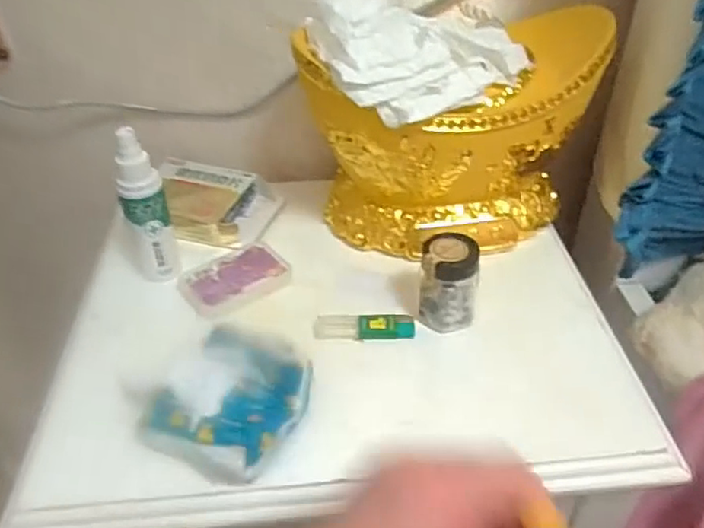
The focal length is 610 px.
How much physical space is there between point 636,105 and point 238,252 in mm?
393

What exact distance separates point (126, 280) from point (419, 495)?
41.5 centimetres

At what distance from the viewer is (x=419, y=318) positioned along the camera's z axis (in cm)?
52.7

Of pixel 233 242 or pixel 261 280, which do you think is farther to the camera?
pixel 233 242

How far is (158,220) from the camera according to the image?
0.534 meters

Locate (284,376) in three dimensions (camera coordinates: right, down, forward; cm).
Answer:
(-4.9, 8.1, 44.0)

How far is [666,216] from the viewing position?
57.0 centimetres

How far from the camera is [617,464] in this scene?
42.5 cm

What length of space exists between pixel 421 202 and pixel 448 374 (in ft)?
0.547

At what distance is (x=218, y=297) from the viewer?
53.5 cm

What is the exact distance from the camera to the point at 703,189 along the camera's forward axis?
54.7 centimetres

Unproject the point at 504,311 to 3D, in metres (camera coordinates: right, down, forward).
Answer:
(0.132, 0.041, 0.528)

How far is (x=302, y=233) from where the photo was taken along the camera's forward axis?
2.054ft

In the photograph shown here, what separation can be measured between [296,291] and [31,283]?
0.520m

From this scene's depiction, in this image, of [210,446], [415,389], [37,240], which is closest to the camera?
[210,446]

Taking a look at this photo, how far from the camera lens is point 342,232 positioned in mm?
615

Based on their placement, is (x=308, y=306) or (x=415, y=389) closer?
(x=415, y=389)

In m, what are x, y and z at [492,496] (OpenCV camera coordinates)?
(0.057, 0.094, 0.247)

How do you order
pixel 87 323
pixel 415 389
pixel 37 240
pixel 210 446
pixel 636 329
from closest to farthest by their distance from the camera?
pixel 210 446
pixel 415 389
pixel 87 323
pixel 636 329
pixel 37 240

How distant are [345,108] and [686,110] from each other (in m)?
0.283

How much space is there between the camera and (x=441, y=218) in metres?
0.589

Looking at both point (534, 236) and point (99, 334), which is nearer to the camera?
point (99, 334)

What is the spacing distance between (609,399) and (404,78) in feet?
0.956
